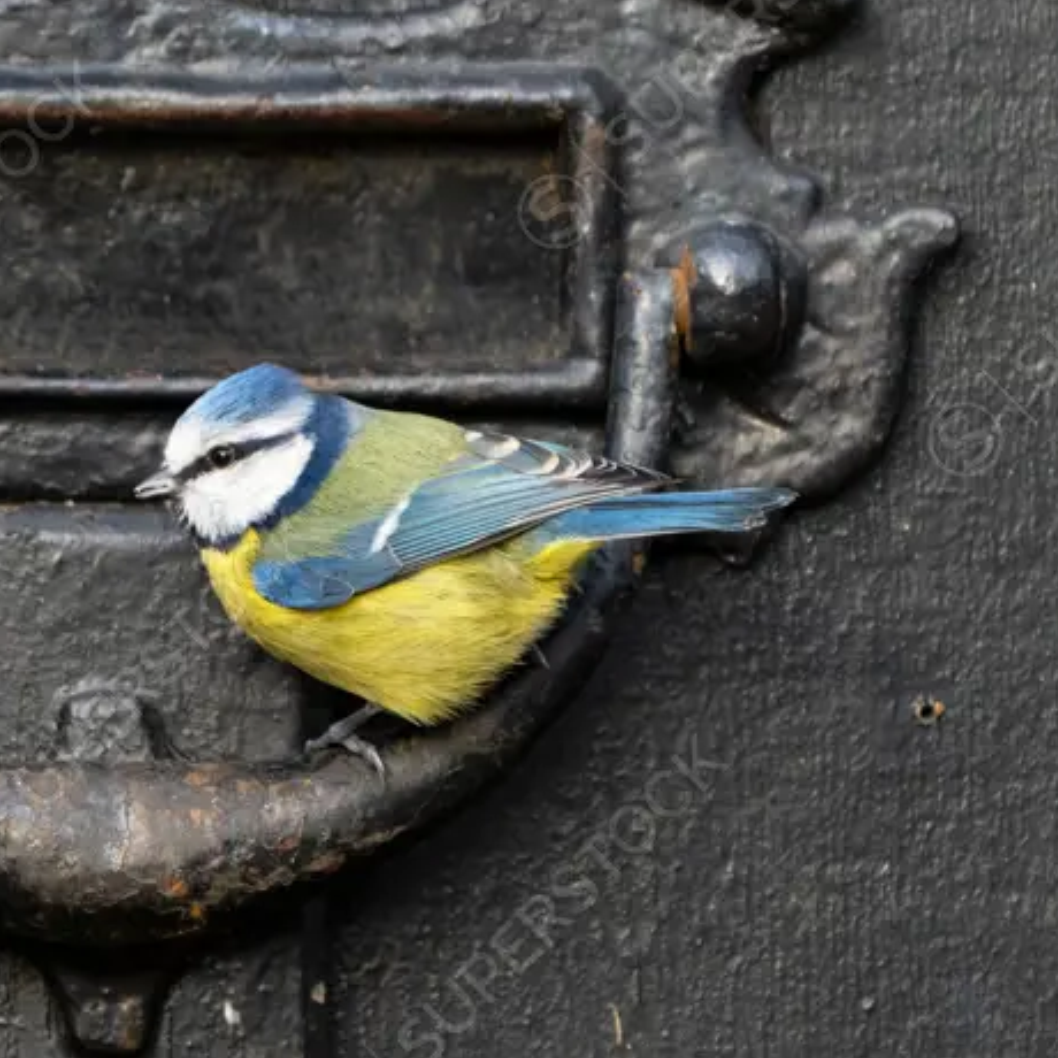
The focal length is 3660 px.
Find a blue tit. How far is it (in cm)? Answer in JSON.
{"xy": [401, 534], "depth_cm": 62.0}
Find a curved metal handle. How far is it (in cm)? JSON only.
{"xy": [67, 815], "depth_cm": 56.4}
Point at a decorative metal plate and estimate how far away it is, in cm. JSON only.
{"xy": [134, 261], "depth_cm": 60.5}
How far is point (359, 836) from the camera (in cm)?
57.0
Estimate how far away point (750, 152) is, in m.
0.61
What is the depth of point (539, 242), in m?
0.61
